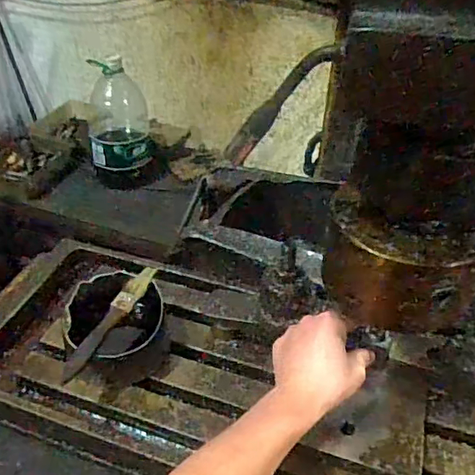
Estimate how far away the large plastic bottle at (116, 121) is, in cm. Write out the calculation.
Edge pixels: (107, 56), (127, 188)
Actual size ≈ 41.0 cm
Size in pixels = √((127 - 107)² + (188 - 56)²) = 134 px
Focal length ≈ 520 px
Depth = focal length · actual size / size in pixels = 520 · 41.0 / 134 = 159.1 cm
